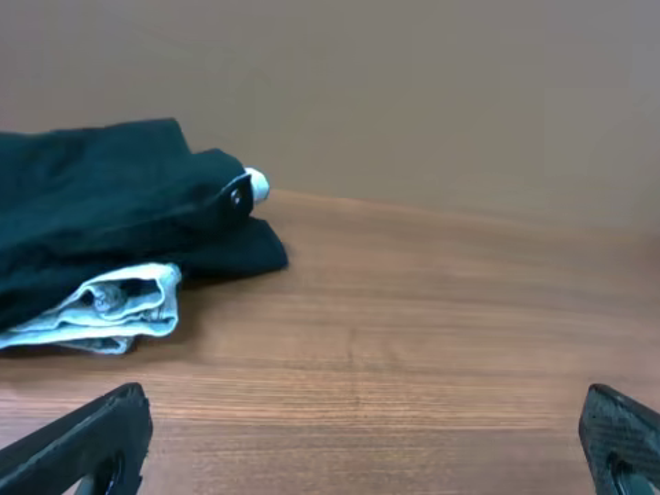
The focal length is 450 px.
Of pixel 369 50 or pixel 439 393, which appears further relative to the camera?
pixel 369 50

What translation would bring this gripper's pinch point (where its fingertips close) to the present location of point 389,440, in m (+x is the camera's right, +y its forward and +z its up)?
(0.033, 0.201, -0.096)

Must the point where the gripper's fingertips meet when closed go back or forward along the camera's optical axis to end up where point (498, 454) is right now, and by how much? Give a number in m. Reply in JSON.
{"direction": "forward", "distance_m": 0.202}

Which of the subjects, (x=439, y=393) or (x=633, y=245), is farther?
(x=633, y=245)

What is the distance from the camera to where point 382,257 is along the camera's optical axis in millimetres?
505

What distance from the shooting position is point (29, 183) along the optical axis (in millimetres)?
403

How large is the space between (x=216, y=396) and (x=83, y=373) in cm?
8.9

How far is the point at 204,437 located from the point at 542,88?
0.554 m

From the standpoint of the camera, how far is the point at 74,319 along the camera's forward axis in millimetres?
300

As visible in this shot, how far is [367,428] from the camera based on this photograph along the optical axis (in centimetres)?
30.3

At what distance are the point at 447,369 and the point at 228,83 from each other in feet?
1.345

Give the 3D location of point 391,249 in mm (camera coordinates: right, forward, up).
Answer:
(73, 523, -2)

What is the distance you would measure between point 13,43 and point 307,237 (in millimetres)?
381

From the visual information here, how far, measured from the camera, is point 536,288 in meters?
0.501

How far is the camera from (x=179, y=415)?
0.956 feet

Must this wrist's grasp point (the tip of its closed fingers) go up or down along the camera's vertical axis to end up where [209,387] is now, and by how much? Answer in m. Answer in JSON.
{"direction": "down", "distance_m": 0.062}

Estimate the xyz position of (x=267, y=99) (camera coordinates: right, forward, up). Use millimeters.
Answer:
(-75, 556, 182)

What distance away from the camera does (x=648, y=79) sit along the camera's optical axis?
555mm

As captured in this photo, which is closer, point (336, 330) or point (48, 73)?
point (336, 330)

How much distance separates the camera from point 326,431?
296 mm

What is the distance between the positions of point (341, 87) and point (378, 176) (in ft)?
0.431

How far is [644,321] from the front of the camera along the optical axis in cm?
47.5

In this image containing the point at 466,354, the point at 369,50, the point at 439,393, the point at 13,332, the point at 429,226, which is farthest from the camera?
the point at 429,226

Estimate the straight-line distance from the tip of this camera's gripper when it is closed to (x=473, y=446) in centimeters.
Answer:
24.8

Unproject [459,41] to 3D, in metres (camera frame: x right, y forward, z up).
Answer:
(0.157, 0.524, 0.248)

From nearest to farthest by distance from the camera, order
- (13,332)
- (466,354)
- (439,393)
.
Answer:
(13,332) → (439,393) → (466,354)

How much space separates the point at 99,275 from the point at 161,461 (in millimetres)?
126
